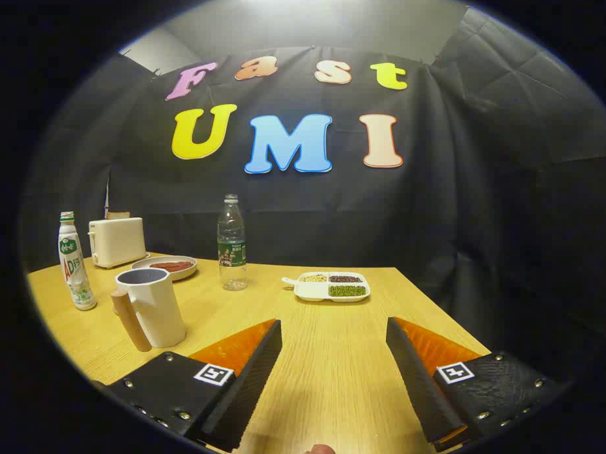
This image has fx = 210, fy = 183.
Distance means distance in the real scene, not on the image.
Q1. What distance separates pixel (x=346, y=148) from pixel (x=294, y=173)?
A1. ~0.239 m.

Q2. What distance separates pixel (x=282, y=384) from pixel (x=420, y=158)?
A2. ~0.974 m.

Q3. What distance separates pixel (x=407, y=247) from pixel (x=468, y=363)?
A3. ~0.843 m.

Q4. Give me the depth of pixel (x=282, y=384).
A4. ~0.155 m.

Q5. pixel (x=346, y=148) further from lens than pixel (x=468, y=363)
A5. Yes.

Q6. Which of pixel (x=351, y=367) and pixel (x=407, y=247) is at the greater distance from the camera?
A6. Pixel (x=407, y=247).

